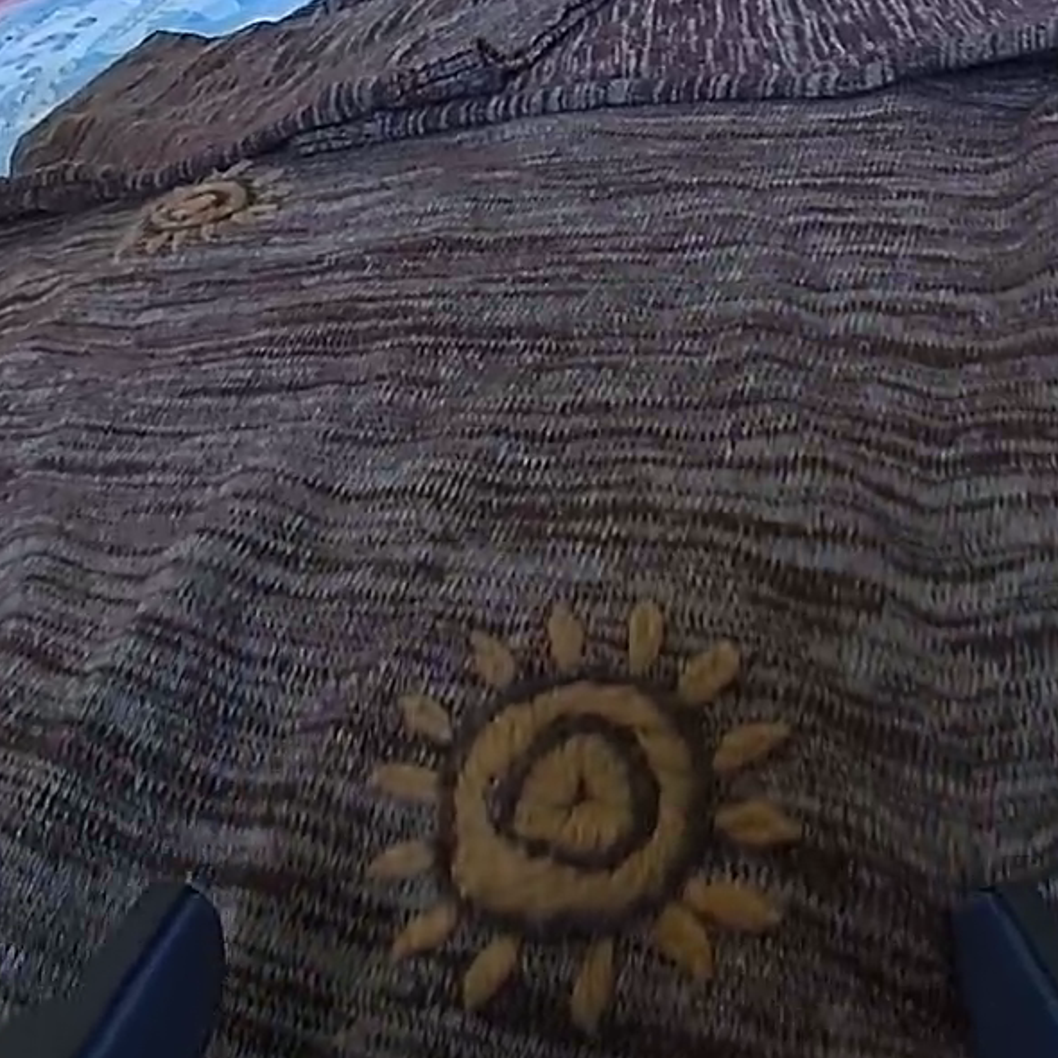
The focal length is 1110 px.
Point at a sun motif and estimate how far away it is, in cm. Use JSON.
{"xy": [587, 802], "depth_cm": 13.4}
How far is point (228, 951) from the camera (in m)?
0.131
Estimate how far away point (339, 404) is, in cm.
19.7
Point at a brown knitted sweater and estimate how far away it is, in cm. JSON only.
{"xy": [587, 461], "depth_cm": 17.3}
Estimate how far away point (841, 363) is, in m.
0.174
